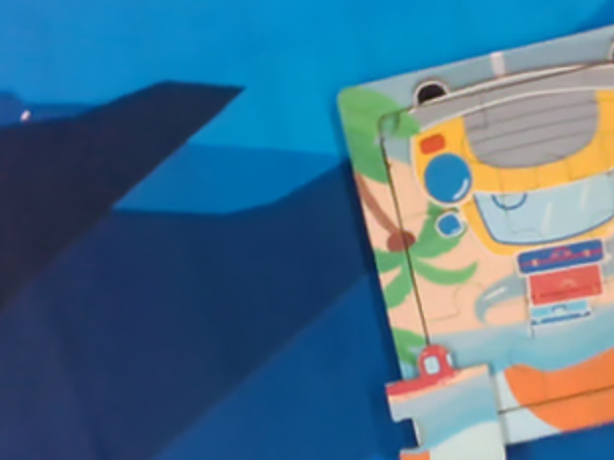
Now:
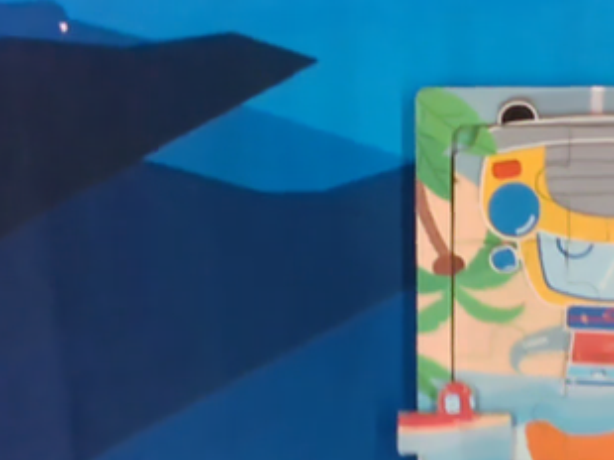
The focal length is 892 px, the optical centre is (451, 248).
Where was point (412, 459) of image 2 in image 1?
[408, 423]
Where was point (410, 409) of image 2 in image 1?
[396, 379]
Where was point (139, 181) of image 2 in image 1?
[113, 229]
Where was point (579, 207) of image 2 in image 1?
[505, 162]
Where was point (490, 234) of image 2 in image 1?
[431, 205]
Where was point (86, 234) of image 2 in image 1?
[77, 287]
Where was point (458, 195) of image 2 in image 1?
[395, 177]
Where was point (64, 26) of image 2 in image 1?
[26, 113]
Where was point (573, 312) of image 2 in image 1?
[523, 258]
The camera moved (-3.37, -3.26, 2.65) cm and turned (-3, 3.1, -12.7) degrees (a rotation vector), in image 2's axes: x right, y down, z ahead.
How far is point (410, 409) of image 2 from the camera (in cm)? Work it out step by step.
Same point in image 1: (396, 379)
Lens distortion: small
With the camera's turn undone = (396, 379) rotated by (3, -3.1, 12.7) degrees = (326, 312)
Disparity in y = 312 - 409 = -97 px
Pixels from centre = 312 - 248 = 64 px
Depth = (focal length * move down - pixels from centre * move ahead) / disparity = (892 * (-3.26) - 64 * 2.65) / (-97) = (-2907.92 - 169.6) / (-97) = -3077.52 / (-97) = 31.7 cm
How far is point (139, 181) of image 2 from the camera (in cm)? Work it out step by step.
Same point in image 1: (113, 229)
Lens distortion: small
With the camera's turn undone = (113, 229) rotated by (3, -3.1, 12.7) degrees = (73, 100)
Disparity in y = 100 - 181 = -81 px
Pixels from centre = 100 - 248 = -148 px
Depth = (focal length * move down - pixels from centre * move ahead) / disparity = (892 * (-3.26) - (-148) * 2.65) / (-81) = (-2907.92 - (-392.2)) / (-81) = -2515.72 / (-81) = 31.1 cm
